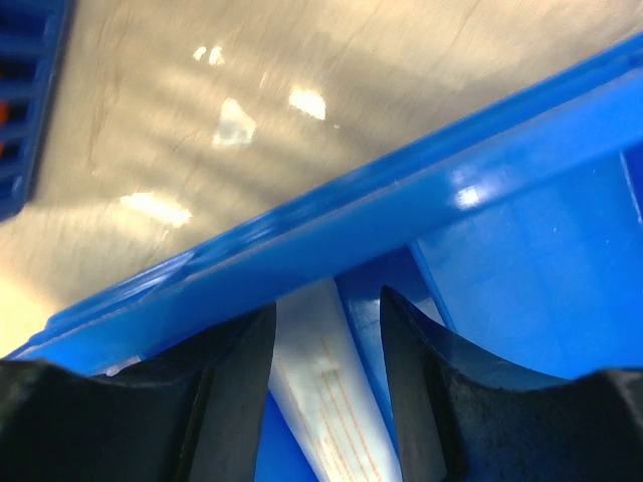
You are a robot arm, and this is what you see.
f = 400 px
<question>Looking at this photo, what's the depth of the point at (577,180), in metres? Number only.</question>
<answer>0.146</answer>
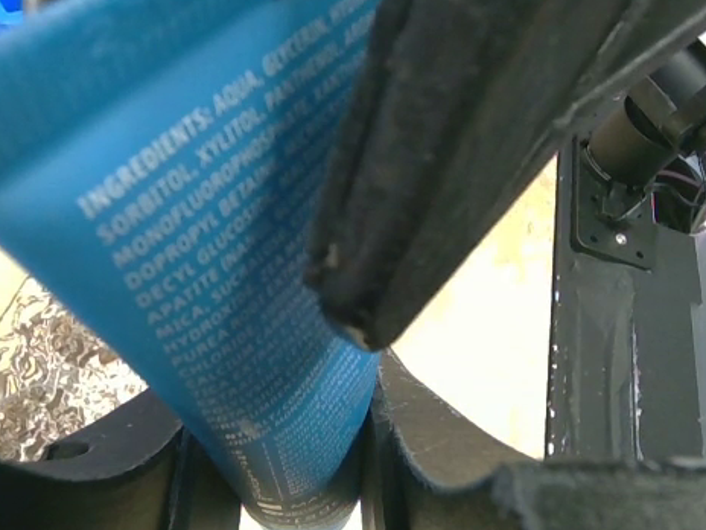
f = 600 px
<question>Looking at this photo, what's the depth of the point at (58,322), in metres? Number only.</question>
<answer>0.254</answer>
